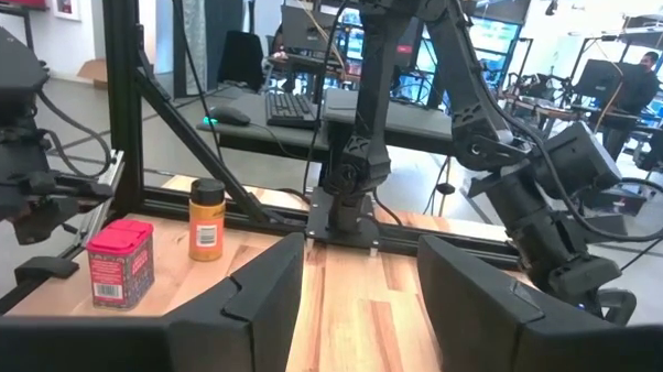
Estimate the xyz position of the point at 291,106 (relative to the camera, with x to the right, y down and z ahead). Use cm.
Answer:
(-13.2, -26.3, 118.0)

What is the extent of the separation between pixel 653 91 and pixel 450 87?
427.1 centimetres

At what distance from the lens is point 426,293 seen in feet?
0.316

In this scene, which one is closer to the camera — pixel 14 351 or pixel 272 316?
pixel 14 351

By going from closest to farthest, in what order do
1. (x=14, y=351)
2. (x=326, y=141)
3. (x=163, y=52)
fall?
(x=14, y=351) < (x=326, y=141) < (x=163, y=52)

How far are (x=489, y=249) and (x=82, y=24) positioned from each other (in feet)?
19.147

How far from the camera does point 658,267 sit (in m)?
2.736

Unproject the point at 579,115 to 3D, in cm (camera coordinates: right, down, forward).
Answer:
(260.7, -74.5, 368.8)

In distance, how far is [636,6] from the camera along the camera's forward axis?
3938 mm

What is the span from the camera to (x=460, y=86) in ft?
1.454

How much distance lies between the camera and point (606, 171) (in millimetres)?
359

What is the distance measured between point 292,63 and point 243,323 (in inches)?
141.25

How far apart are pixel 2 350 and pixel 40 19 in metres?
6.301

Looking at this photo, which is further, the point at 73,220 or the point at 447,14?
the point at 73,220

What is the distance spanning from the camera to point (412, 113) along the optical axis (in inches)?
46.20

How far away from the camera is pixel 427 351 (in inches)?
16.59

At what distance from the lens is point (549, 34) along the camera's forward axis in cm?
435.9

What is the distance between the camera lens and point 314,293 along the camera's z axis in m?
0.485

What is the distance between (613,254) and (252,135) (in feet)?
10.294

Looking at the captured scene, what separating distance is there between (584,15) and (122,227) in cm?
536.2

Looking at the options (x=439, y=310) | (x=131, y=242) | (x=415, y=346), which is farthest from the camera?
(x=415, y=346)

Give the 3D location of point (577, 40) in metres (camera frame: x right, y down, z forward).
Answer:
(2.978, -1.764, 4.248)

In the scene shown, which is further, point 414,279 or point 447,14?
point 414,279
